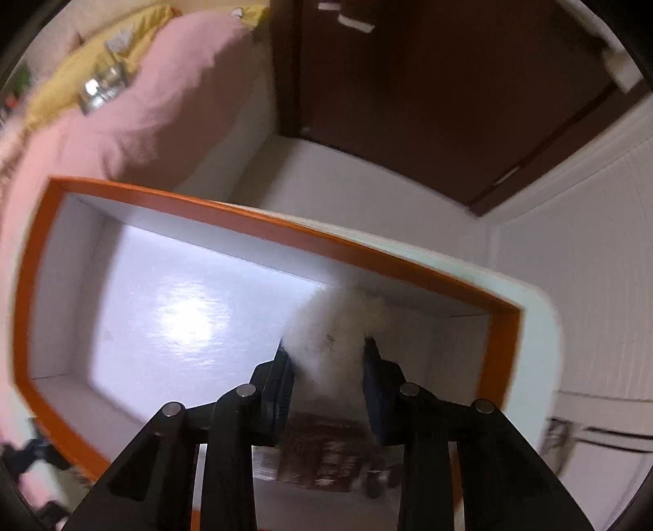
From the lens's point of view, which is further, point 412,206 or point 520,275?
point 412,206

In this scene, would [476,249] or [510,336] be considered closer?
[510,336]

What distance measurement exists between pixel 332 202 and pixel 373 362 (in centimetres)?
74.5

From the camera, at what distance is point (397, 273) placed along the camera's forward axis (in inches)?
3.67

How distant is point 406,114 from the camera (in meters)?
0.545

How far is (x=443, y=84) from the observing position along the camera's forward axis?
40.2 centimetres

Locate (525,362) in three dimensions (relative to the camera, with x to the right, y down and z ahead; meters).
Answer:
(0.175, 0.074, 0.158)

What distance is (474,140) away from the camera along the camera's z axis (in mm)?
517

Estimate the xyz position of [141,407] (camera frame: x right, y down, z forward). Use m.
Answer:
(-0.122, 0.085, 0.116)

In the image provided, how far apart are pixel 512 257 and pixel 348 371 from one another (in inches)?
28.55

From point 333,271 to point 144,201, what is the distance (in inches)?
3.64

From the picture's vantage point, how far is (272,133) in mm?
796

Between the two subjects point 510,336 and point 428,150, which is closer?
point 510,336

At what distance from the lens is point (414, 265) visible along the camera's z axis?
82 millimetres

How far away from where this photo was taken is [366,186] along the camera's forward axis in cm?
81.4

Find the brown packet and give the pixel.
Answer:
[322, 453]

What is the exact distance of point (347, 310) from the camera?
0.141 metres

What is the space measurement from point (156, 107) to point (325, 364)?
1.519 ft
